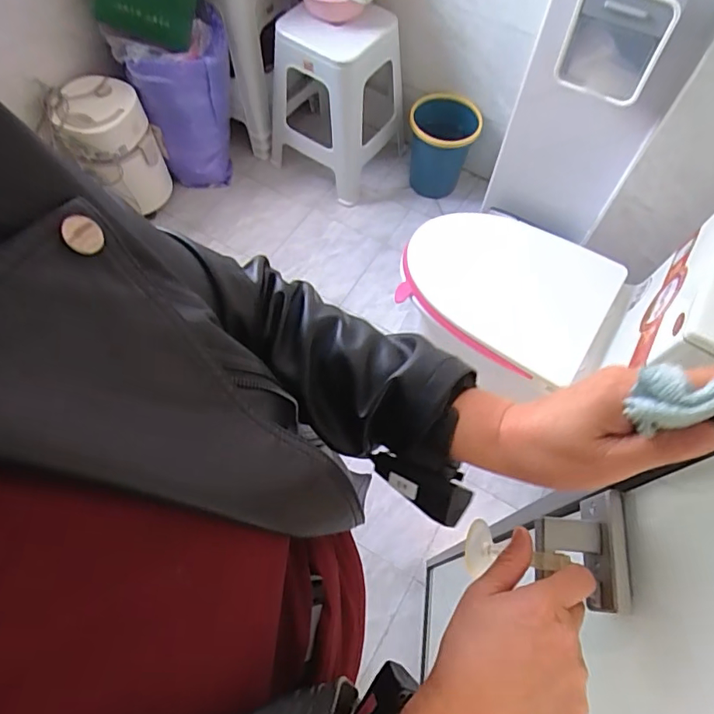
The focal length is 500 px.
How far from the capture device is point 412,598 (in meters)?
1.204

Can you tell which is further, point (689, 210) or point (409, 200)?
point (409, 200)

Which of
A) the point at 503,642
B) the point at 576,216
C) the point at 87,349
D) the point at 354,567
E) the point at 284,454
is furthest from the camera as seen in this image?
the point at 576,216

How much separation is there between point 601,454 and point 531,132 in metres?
1.343

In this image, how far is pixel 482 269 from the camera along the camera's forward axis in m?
1.264

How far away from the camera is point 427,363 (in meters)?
0.330

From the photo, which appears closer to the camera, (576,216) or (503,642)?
(503,642)

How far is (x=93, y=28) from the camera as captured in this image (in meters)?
1.452

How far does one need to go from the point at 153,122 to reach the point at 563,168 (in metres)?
1.229

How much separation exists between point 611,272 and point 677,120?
12.64 inches

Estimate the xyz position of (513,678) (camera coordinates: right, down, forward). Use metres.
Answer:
(0.094, 0.192, 0.292)

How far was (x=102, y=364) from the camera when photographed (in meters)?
0.191

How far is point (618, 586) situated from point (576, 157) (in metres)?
1.251

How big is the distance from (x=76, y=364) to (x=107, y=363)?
12 mm

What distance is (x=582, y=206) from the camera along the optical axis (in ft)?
4.580

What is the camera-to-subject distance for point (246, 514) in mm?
218

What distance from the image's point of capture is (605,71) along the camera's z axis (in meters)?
1.046

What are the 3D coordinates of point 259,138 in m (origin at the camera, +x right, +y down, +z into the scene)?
(-0.339, -0.765, 1.784)

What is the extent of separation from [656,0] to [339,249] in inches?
39.94

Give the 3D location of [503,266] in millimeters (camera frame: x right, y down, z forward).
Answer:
(365, -223, 1239)

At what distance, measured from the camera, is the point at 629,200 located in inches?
45.19

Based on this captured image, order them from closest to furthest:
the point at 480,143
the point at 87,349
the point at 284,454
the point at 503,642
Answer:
1. the point at 87,349
2. the point at 284,454
3. the point at 503,642
4. the point at 480,143
